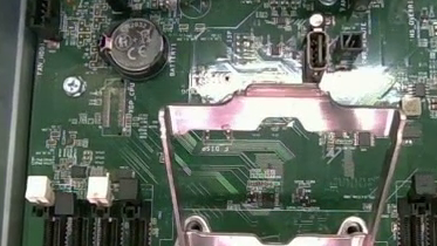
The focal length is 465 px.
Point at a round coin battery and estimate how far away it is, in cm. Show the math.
Pixel: (135, 45)
Opposite edges: (114, 25), (158, 69)
Size in pixels = √((158 - 114)² + (69 - 25)²) = 62 px
True size ≈ 2.3 cm
Distance from the camera = focal length · true size / size in pixels = 465 · 2.3 / 62 = 17.2 cm
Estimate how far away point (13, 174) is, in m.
0.164
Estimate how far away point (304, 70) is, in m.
0.169
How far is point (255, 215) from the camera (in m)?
0.165
